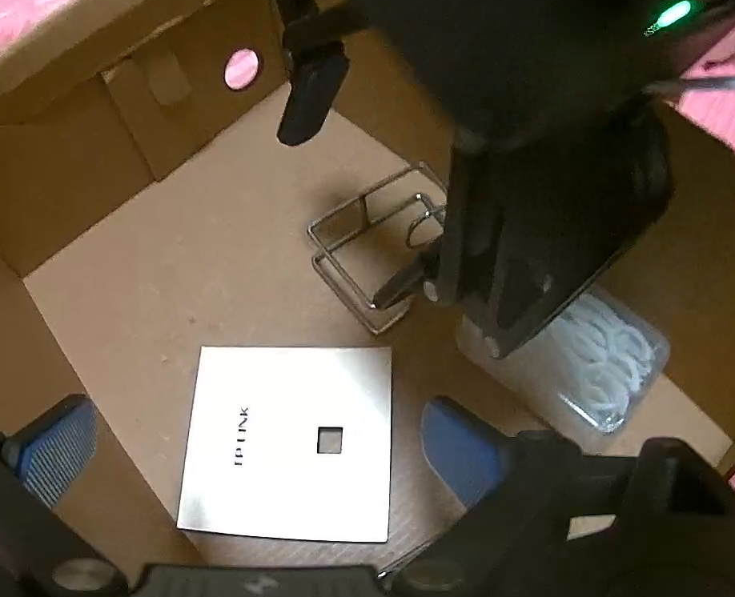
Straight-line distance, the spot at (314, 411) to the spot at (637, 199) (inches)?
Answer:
6.7 inches.
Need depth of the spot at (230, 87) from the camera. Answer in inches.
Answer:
12.5 inches.
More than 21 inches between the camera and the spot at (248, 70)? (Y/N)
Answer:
N.
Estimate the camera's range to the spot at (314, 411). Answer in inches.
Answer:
10.1 inches.
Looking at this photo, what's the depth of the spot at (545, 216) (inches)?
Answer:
5.8 inches.
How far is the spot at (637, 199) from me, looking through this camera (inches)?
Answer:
5.0 inches.
